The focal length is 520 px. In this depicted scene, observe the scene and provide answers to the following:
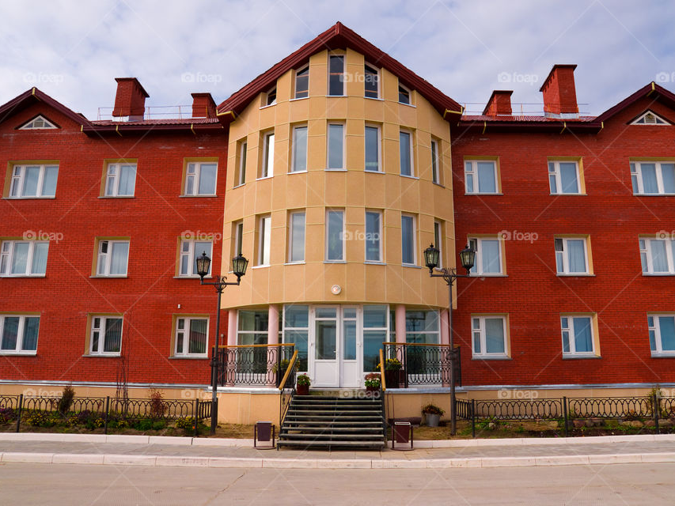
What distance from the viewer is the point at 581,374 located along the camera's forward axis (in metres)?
18.0

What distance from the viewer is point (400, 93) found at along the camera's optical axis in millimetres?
18347

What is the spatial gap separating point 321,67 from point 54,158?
1113 cm

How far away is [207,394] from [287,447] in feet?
19.5

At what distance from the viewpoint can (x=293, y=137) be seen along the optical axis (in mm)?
17630

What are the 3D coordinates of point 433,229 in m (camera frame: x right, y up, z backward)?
(3.24, 0.79, -17.47)

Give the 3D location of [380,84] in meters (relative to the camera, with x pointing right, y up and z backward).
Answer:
(1.47, 5.81, -17.76)

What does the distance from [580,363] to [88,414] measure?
633 inches

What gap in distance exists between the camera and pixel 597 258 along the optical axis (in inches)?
749

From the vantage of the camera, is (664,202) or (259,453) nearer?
(259,453)

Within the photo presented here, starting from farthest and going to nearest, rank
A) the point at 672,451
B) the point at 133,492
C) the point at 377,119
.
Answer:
the point at 377,119 > the point at 672,451 > the point at 133,492

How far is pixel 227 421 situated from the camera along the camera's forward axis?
15.6 m

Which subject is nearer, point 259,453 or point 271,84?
point 259,453

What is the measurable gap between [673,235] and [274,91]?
619 inches

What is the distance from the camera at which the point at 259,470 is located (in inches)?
416

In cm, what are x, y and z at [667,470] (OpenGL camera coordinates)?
(656, -433, -1020)

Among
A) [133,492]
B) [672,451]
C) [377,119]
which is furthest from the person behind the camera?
[377,119]

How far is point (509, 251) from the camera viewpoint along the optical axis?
62.3ft

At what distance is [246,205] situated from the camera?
17.8 metres

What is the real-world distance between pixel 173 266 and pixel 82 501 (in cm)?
1191

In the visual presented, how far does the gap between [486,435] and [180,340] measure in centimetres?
1120

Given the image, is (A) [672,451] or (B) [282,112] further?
(B) [282,112]

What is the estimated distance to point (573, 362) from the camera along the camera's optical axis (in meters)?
18.1
